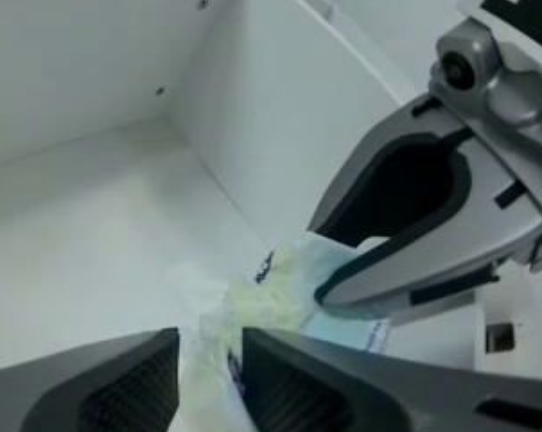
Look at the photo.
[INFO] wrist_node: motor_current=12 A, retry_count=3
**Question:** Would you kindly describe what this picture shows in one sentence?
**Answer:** Two grey and black robot grippers are at a crumpled, pale, translucent plastic package with dark blue print inside a white compartment.

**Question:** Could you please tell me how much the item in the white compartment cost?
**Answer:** Sorry, the photo can't show that.

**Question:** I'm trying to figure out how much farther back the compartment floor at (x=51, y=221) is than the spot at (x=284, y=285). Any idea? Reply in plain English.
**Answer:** The camera's distance to the compartment floor at (x=51, y=221) is greater than its distance to the spot at (x=284, y=285) by 8.1 cm.

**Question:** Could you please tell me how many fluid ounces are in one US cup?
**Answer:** 8 fluid ounces

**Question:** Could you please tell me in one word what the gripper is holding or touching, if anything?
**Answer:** Packaging

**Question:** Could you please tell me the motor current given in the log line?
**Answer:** 12 A

